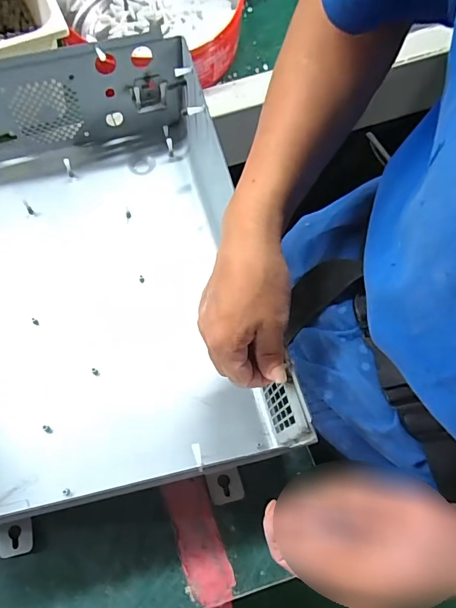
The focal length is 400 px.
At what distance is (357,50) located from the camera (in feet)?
0.921

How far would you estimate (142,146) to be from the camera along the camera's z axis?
518 mm

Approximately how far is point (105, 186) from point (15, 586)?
43.1cm

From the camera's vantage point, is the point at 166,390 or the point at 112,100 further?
the point at 112,100

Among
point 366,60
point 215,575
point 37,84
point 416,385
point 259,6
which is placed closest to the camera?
point 416,385

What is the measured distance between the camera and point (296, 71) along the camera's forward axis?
28.0 cm

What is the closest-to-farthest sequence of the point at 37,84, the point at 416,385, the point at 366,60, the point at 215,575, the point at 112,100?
the point at 416,385
the point at 366,60
the point at 215,575
the point at 37,84
the point at 112,100

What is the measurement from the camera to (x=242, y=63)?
61.2 cm

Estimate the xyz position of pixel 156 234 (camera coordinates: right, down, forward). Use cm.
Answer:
(-8.5, -7.5, 47.3)

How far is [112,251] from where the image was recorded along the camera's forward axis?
456 millimetres

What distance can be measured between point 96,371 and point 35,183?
247 millimetres

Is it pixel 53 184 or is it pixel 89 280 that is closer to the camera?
pixel 89 280

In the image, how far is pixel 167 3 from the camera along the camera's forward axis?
2.067 ft

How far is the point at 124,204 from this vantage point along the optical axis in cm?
49.0

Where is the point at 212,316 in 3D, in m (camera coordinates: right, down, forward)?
(-0.013, 0.011, 0.278)

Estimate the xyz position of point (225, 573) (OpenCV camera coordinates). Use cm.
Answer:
(-0.2, 24.3, 33.3)

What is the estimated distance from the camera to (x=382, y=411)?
300mm

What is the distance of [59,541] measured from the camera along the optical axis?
32.5cm

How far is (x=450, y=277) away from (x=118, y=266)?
0.336 metres

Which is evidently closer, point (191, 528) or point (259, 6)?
point (191, 528)

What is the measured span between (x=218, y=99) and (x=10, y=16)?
301 millimetres

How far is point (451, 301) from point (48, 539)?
362mm

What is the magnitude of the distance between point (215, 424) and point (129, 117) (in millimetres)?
373
